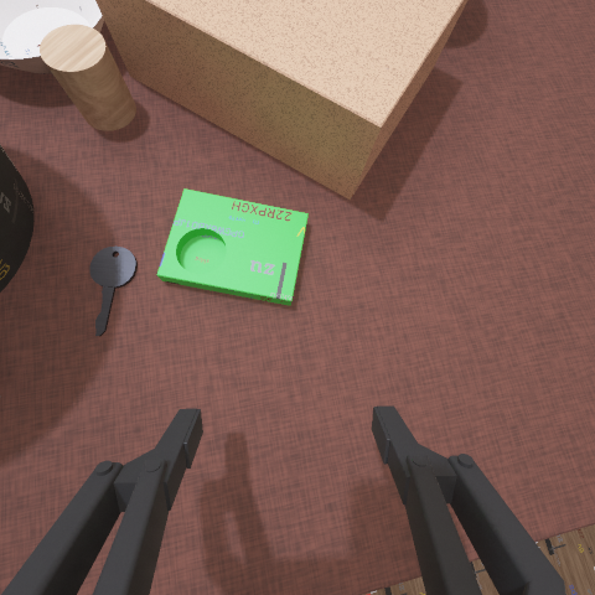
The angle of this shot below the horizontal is 74°.
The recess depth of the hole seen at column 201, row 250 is 0.009 meters.
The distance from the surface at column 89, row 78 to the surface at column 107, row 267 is 0.109 meters.
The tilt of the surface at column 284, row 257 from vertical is 90°.
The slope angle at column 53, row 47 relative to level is 0°.
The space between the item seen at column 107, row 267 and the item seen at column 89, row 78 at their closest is 0.088 meters.
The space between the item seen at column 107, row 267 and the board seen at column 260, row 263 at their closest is 0.017 meters.
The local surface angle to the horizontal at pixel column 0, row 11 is 47°.
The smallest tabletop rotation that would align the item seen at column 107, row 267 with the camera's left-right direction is 77°.
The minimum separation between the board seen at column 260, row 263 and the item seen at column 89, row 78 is 0.072 meters.
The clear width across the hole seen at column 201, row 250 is 0.029 meters.
